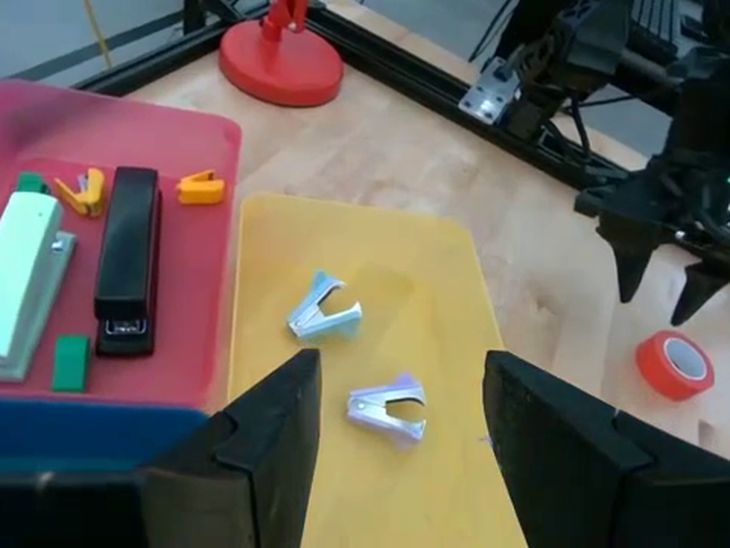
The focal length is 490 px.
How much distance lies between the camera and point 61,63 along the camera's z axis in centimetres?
183.4

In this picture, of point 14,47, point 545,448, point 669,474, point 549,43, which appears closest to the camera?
point 669,474

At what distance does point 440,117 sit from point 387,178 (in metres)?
0.16

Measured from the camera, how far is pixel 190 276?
38.2 cm

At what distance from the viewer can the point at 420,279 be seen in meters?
0.44

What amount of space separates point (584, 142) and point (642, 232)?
281 mm

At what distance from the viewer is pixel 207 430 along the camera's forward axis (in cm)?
6.9

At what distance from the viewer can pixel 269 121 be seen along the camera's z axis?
1.746 ft

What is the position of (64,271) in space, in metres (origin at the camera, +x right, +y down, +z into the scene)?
(-0.217, -0.002, 0.348)

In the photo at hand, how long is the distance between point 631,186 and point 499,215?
15.2 cm

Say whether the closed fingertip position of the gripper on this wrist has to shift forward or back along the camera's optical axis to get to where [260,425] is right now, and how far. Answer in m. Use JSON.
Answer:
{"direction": "back", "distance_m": 0.039}

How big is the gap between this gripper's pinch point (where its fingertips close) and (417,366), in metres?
0.29

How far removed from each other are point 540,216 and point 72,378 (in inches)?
19.00

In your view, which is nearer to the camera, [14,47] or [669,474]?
[669,474]

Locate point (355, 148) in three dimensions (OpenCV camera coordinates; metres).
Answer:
(-0.011, -0.138, 0.544)

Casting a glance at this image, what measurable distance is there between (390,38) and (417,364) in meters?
0.52

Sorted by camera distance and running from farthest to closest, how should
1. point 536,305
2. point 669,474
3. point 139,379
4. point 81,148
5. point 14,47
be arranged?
point 14,47 > point 536,305 > point 81,148 > point 139,379 > point 669,474

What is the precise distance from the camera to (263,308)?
383 mm

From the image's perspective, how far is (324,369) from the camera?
36.7 centimetres

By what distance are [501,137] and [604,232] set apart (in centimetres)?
23.5

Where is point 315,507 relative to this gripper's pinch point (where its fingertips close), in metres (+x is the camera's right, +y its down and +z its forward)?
(-0.039, 0.126, 0.195)

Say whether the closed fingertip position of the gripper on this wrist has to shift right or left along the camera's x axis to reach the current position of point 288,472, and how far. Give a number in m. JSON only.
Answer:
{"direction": "left", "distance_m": 0.019}

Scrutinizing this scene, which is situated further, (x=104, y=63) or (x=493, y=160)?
(x=104, y=63)

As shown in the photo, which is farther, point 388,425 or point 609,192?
point 609,192

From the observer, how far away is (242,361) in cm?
35.0

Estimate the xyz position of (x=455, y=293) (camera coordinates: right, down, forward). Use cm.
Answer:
(7.3, 1.6, 40.4)

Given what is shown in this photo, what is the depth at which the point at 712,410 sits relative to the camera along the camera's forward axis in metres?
0.46
